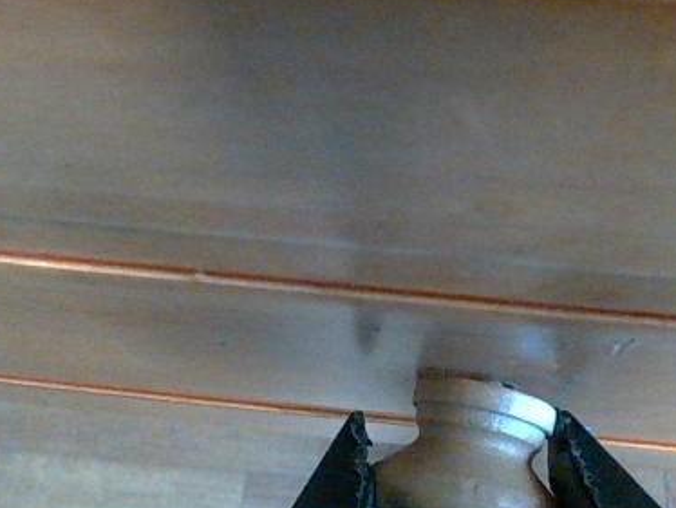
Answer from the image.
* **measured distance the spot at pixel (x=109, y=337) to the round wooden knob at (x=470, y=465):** 2 inches.
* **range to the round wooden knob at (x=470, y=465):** 3 inches.
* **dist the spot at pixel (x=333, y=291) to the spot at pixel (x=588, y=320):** 1 inch.
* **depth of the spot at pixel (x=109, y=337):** 3 inches.
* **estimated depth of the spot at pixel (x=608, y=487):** 3 inches.
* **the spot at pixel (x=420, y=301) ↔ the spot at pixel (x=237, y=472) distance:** 14 inches.
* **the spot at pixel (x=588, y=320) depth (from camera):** 3 inches.
